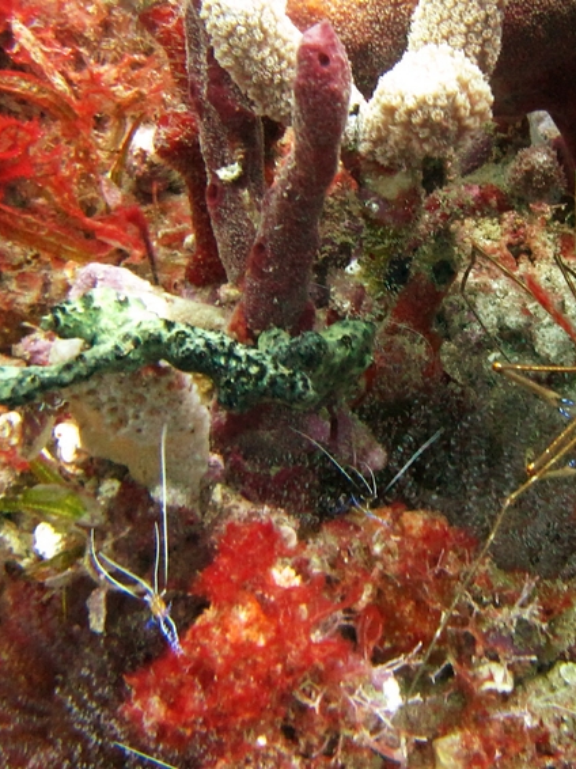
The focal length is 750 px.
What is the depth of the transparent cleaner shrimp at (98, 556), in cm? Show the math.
Edges: (163, 427), (177, 653)
Actual size ~ 7.7 cm
Size in the image = sqrt((177 - 163)**2 + (653 - 427)**2) = 226 px
Depth = focal length * actual size / size in the image = 750 * 7.7 / 226 = 25.6 cm
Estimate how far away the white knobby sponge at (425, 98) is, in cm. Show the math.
Edges: (357, 117), (492, 116)
Actual size ~ 4.2 cm
Size in the image = sqrt((492 - 357)**2 + (117 - 116)**2) = 135 px
Depth = focal length * actual size / size in the image = 750 * 4.2 / 135 = 23.3 cm
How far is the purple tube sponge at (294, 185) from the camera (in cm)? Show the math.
Edges: (330, 23), (262, 331)
Actual size ~ 9.4 cm
Size in the image = sqrt((330 - 262)**2 + (331 - 23)**2) = 315 px
Depth = focal length * actual size / size in the image = 750 * 9.4 / 315 = 22.4 cm
